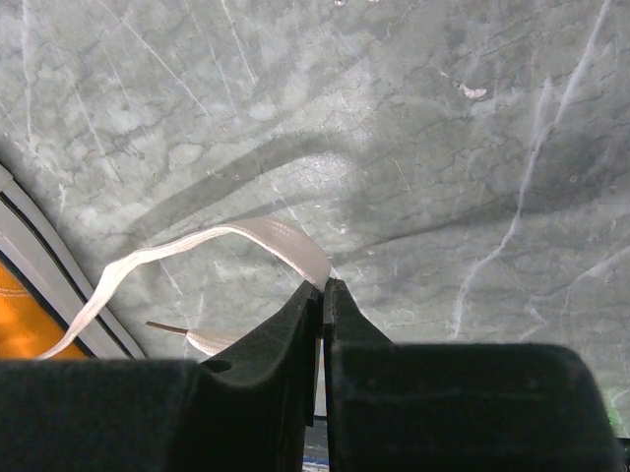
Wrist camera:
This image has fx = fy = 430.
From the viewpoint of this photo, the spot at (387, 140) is 13 cm away.
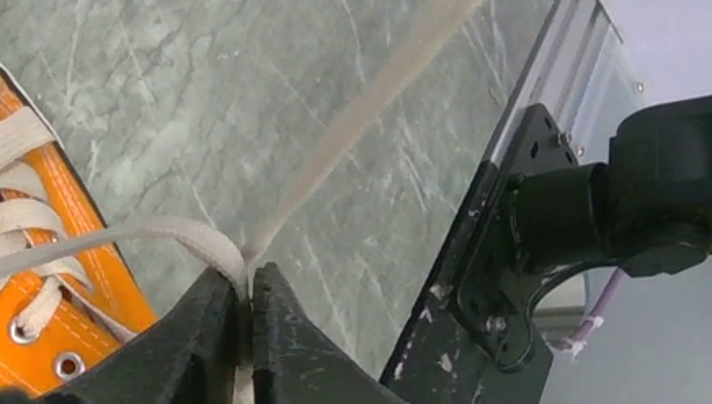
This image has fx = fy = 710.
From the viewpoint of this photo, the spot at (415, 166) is 44 cm away.
